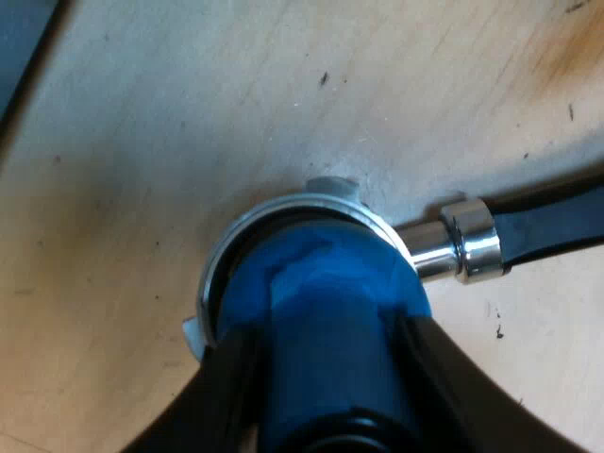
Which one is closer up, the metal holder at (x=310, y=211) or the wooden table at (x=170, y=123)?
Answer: the metal holder
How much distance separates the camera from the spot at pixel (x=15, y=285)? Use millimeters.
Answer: 183 millimeters
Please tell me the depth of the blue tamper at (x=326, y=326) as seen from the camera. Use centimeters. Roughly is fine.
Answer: 10 centimeters
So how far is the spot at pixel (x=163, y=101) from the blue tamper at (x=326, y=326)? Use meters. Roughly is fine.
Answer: 0.11 meters
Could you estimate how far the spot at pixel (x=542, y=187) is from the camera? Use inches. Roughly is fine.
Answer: 8 inches
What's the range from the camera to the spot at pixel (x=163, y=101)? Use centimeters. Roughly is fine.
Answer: 18 centimeters
